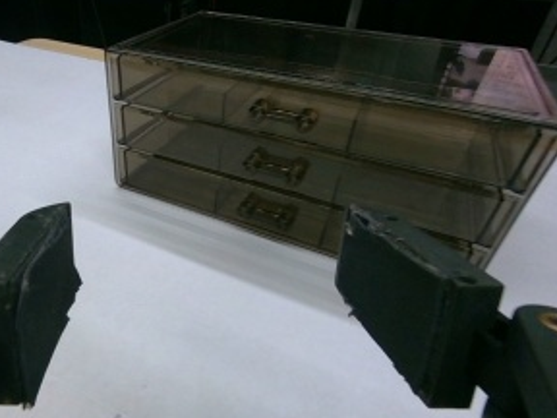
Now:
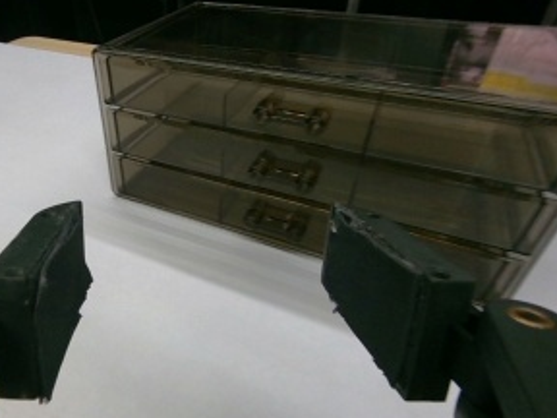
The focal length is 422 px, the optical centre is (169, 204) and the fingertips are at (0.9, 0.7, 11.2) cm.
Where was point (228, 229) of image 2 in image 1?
[221, 220]
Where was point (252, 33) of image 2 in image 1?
[252, 43]
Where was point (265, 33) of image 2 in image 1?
[265, 42]
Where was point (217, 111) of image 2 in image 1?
[217, 109]
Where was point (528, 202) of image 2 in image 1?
[491, 198]
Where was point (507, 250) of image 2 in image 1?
[472, 242]
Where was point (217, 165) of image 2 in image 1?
[215, 159]
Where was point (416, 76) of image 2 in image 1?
[402, 89]
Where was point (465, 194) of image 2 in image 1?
[436, 190]
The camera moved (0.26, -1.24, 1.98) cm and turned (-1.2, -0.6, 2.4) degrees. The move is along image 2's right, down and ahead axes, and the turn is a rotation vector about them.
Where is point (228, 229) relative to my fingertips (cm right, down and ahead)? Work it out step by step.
Same point in image 1: (221, 220)
Lens distortion: small
Without the rotation = (221, 220) rotated by (1.2, 0.6, -2.4) degrees = (226, 209)
Parallax in y = 209 - 229 = -20 px
Pixels from centre = 209 - 204 = 5 px
Depth = (focal length * move down - pixels from centre * move ahead) / parallax = (422 * (-1.24) - 5 * 1.98) / (-20) = (-523.28 - 9.9) / (-20) = -533.18 / (-20) = 26.7 cm
Right of the camera = (x - centre x) * depth / focal length = (228 - 169) * 26.7 / 422 = 3.7 cm
Down from the camera = (y - centre y) * depth / focal length = (229 - 204) * 26.7 / 422 = 1.6 cm
From the fingertips = (right, down, depth) - fingertips = (3.7, 1.6, 26.7) - (0.9, 0.7, 11.2) = (2.8, 0.9, 15.5) cm
Between the fingers? no
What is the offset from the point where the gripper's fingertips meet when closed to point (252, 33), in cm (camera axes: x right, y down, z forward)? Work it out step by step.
Same point in image 1: (252, 43)
Lens distortion: small
Without the rotation = (252, 43) rotated by (1.2, 0.6, -2.4) degrees = (250, 29)
Parallax in y = 29 - 33 = -4 px, too small to triangulate
Depth by eye ~ 32.1 cm
Right of the camera = (x - centre x) * depth / focal length = (252 - 169) * 32.1 / 422 = 6.3 cm
Down from the camera = (y - centre y) * depth / focal length = (33 - 204) * 32.1 / 422 = -13.0 cm
From the fingertips = (right, down, depth) - fingertips = (6.3, -13.0, 32.1) - (0.9, 0.7, 11.2) = (5.4, -13.7, 20.9) cm
Between the fingers? no
